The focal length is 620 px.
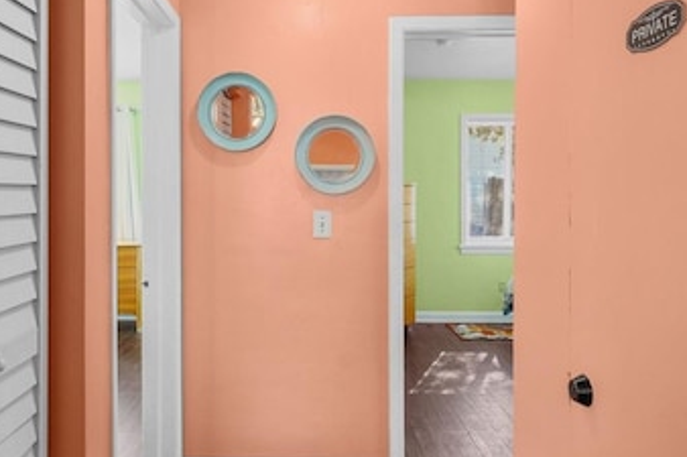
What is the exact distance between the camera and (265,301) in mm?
2744

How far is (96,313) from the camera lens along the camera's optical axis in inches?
62.7

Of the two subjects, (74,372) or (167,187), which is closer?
(74,372)

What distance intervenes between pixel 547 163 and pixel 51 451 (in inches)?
55.1

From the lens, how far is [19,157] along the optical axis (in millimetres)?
1298

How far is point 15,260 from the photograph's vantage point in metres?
1.28

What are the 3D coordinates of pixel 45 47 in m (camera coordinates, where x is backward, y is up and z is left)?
(-1.40, 0.43, 0.72)

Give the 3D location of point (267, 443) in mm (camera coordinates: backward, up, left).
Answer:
(-2755, -959, 350)

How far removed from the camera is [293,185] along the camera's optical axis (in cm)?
272

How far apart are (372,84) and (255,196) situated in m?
0.71

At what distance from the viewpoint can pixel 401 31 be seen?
2.71m

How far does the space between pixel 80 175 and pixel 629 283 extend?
1.22m

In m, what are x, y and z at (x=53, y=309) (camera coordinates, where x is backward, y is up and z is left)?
(-1.47, -0.20, 0.72)

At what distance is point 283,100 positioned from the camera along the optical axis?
2.69 meters

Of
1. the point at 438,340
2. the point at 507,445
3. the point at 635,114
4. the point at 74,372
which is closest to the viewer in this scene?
the point at 635,114

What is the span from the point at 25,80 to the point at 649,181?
127cm

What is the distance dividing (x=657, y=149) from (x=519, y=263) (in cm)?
64

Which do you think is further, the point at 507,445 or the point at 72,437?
the point at 507,445

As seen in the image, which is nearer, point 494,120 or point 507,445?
point 507,445

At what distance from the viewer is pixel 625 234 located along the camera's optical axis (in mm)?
1173

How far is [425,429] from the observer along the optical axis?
3.47m

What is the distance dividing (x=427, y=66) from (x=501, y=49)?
0.72m

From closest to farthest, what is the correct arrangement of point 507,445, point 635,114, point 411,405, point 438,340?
point 635,114 < point 507,445 < point 411,405 < point 438,340
